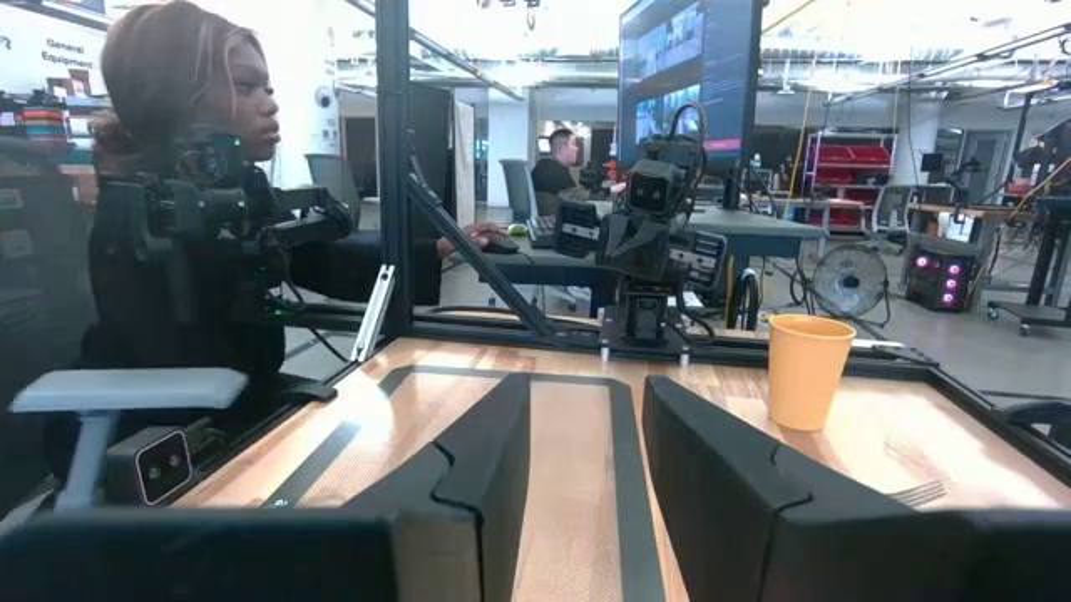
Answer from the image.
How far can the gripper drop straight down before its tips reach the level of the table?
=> Around 219 millimetres.
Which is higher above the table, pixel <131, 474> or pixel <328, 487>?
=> Pixel <131, 474>.
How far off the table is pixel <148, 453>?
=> Around 51 millimetres.
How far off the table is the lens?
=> Around 267 millimetres.
